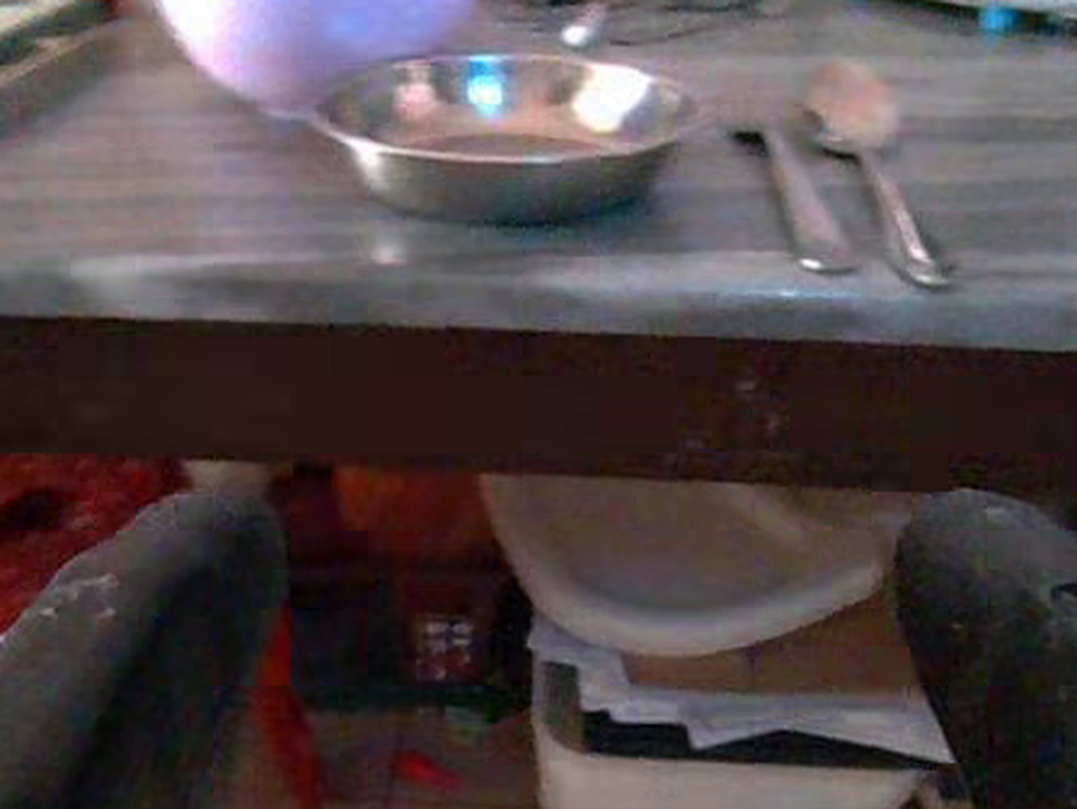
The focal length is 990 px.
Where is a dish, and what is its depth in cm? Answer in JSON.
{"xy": [502, 132], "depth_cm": 38.8}
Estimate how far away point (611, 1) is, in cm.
62.4
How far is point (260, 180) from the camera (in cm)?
36.0
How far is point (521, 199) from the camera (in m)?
0.312
